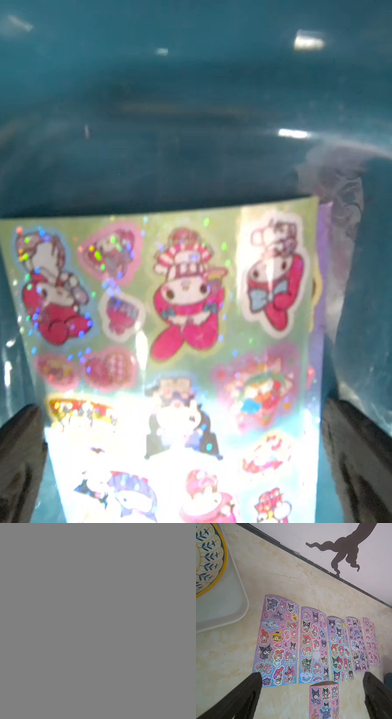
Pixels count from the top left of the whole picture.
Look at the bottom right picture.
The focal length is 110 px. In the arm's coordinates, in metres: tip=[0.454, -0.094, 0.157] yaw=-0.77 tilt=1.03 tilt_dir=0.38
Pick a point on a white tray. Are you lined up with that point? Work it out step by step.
White tray: pixel (233, 618)
Where the gripper would land if lowered vertically: (268, 674)
Gap right in the image ≈ -0.074 m
Gap up in the image ≈ 0.085 m
Image right, in the arm's axes = (cos(yaw), sin(yaw)) = (cos(-0.77), sin(-0.77)) = (0.718, -0.696)
Image up, in the arm's axes = (-sin(yaw), cos(yaw)) = (0.696, 0.718)
Move = gap right · image right + gap up · image up = -0.074 · (0.718, -0.696) + 0.085 · (0.696, 0.718) = (0.006, 0.113) m
Goal = tip + move = (0.454, -0.094) + (0.006, 0.113) = (0.460, 0.019) m
Distance to move = √(0.006² + 0.113²) = 0.113 m
Lined up (within 0.02 m)? 0.113 ≥ 0.02, so no
